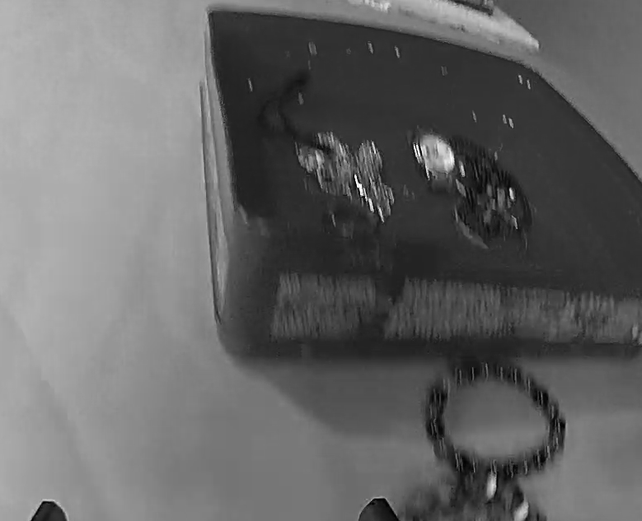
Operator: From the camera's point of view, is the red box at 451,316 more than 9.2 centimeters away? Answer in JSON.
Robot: {"answer": true}
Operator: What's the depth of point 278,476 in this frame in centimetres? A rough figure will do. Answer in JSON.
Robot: {"answer_cm": 16}
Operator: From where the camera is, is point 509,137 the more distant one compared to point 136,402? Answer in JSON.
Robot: {"answer": true}
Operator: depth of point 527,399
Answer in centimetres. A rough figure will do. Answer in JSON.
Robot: {"answer_cm": 21}
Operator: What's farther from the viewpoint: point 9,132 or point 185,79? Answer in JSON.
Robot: {"answer": "point 185,79"}
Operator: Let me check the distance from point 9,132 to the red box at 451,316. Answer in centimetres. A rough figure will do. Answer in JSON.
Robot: {"answer_cm": 28}
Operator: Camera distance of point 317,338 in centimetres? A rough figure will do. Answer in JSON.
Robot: {"answer_cm": 19}
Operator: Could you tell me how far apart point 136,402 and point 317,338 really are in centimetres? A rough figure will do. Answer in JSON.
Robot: {"answer_cm": 7}
